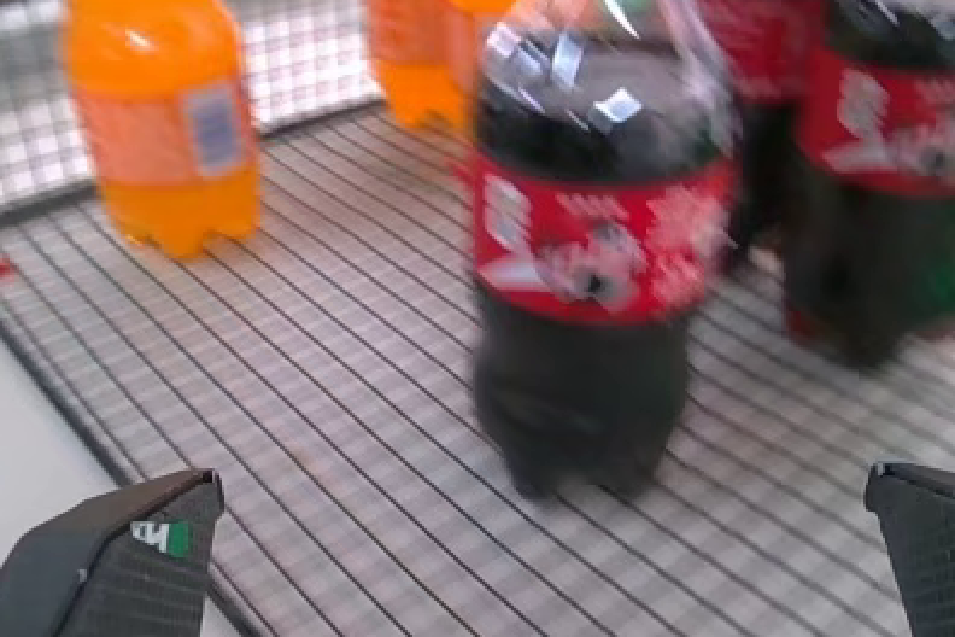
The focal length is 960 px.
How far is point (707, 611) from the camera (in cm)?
24.4
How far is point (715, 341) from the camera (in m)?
0.330
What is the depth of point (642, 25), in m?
0.198
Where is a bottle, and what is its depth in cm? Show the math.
Position in the image: (148, 37)
Endpoints: (69, 73), (237, 29)
Apparent size = √((237 - 69)² + (73 - 29)²) = 174 px
Actual size ≈ 5.9 cm
Distance from the camera = focal length · actual size / apparent size = 960 · 5.9 / 174 = 32.6 cm
